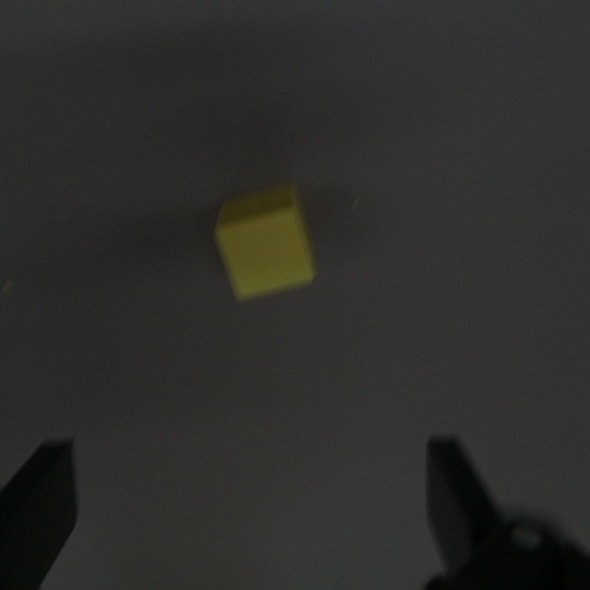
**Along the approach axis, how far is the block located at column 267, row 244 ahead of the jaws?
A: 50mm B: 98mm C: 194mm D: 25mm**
C

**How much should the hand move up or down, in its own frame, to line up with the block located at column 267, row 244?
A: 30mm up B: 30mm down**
A

